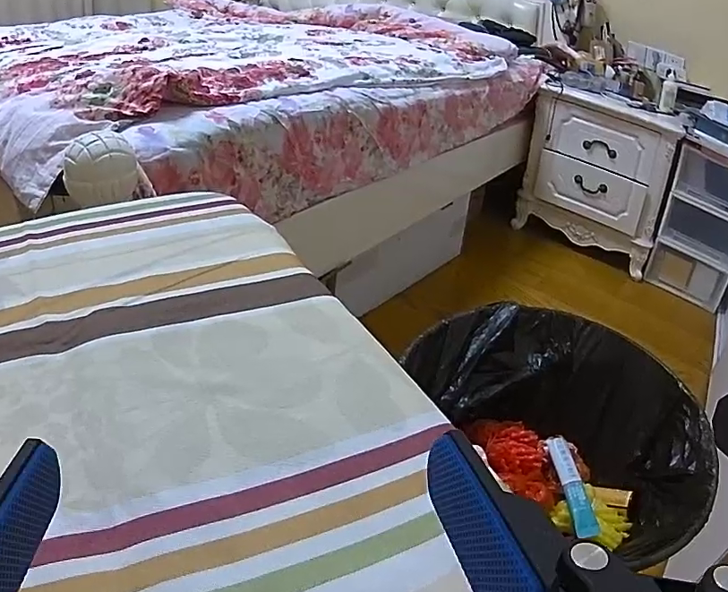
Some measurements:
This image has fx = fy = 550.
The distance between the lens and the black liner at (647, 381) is 451mm.
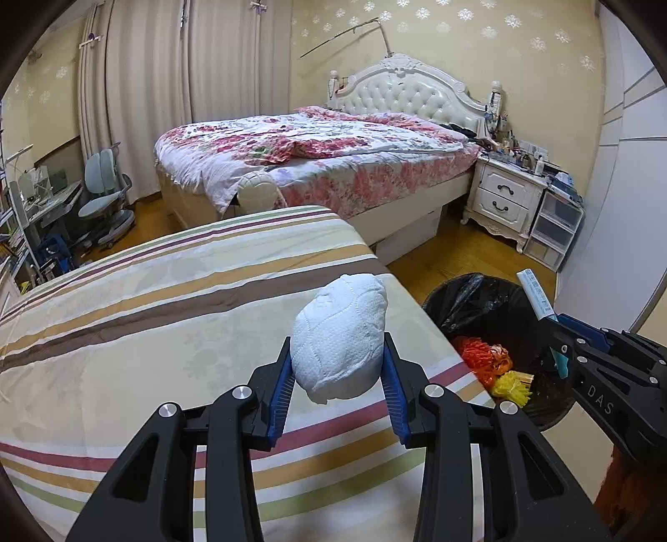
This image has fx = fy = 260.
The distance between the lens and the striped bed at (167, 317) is 208mm.
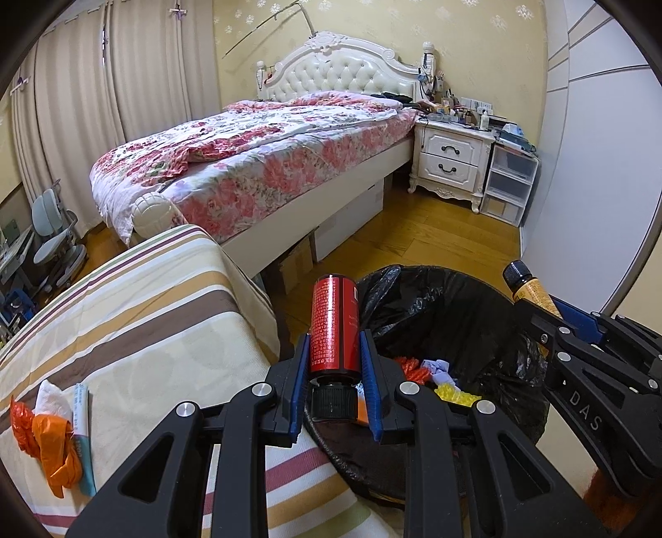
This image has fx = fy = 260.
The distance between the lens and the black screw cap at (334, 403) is 96mm.
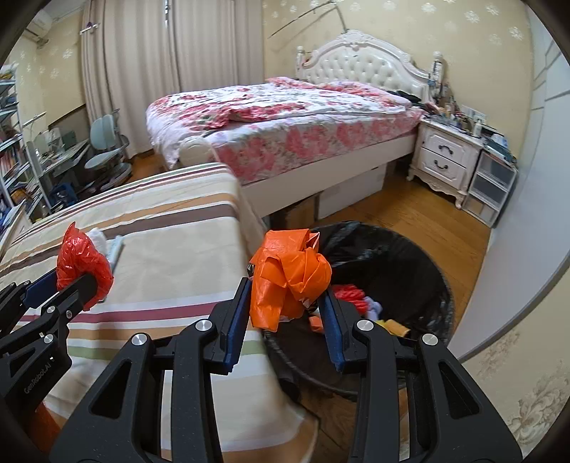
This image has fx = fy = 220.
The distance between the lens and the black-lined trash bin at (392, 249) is 338mm.
